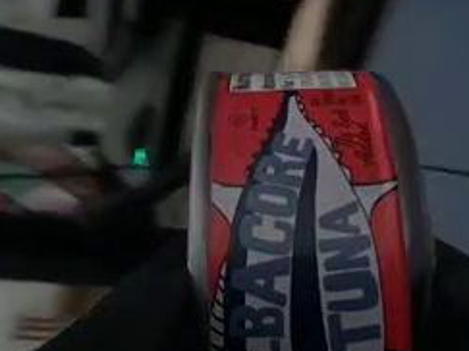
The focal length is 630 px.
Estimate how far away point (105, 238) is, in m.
0.654
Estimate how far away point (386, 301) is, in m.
0.079
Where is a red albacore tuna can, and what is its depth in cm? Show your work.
Pixel: (309, 238)
Edge pixels: (195, 279), (425, 279)
Size in the image = 425 - 195 = 230 px
True size ~ 3.0 cm
Distance = focal length * true size / size in the image = 630 * 3.0 / 230 = 8.2 cm
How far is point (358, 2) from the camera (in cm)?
62.0
